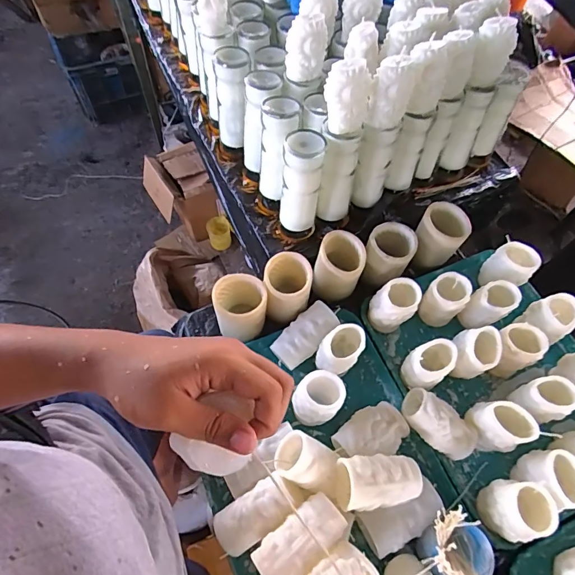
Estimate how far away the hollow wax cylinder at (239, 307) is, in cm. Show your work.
Endpoints: (241, 273), (241, 341)
Actual size ≈ 11.8 cm
Size in the image = 341 − 273 = 68 px
Focal length ≈ 410 px
Depth = focal length × actual size ÷ size in the image = 410 × 11.8 ÷ 68 = 71.1 cm
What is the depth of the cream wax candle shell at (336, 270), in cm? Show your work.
Endpoints: (339, 230), (339, 301)
Actual size ≈ 13.1 cm
Size in the image = 301 − 230 = 71 px
Depth = focal length × actual size ÷ size in the image = 410 × 13.1 ÷ 71 = 75.6 cm
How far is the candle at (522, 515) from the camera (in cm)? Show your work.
Endpoints: (477, 511), (558, 511)
Actual size ≈ 11.6 cm
Size in the image = 558 − 477 = 81 px
Depth = focal length × actual size ÷ size in the image = 410 × 11.6 ÷ 81 = 58.7 cm
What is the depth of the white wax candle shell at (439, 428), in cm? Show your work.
Endpoints: (407, 393), (470, 454)
Actual size ≈ 13.9 cm
Size in the image = √((470 − 407)² + (454 − 393)²) = 88 px
Depth = focal length × actual size ÷ size in the image = 410 × 13.9 ÷ 88 = 64.8 cm
